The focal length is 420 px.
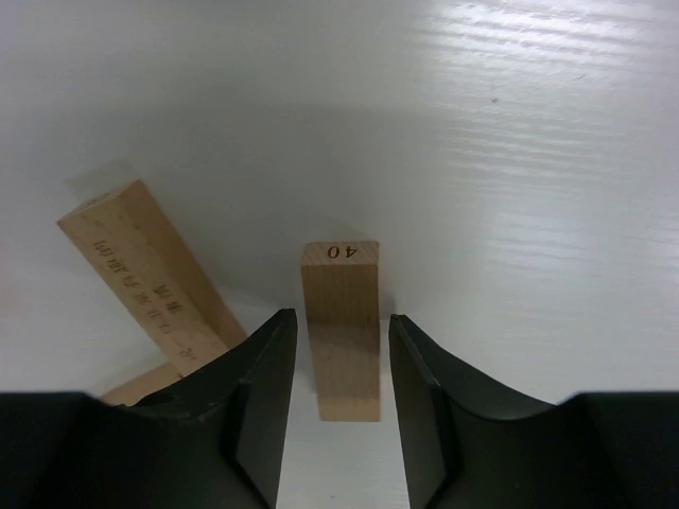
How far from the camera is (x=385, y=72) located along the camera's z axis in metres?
0.113

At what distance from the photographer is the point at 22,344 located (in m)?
0.174

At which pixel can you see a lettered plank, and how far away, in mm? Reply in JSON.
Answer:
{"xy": [149, 276], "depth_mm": 135}

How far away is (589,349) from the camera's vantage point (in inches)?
6.26

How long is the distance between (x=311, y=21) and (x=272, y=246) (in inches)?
2.73

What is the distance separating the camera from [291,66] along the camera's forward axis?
0.373 feet

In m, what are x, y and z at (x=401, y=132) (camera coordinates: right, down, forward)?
(0.016, -0.037, 0.121)

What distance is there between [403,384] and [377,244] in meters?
0.050

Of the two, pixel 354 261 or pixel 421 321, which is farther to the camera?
pixel 421 321

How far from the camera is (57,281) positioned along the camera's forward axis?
0.156 m

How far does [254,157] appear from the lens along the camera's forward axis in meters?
0.127

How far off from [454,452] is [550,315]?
0.114 meters

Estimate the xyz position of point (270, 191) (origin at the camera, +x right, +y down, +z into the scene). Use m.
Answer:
(-0.025, -0.022, 0.133)

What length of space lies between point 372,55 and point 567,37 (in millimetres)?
50

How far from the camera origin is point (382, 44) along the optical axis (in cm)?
11.0

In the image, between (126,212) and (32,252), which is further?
(32,252)

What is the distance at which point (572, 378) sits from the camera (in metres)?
0.167

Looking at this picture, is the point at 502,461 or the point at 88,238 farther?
the point at 88,238
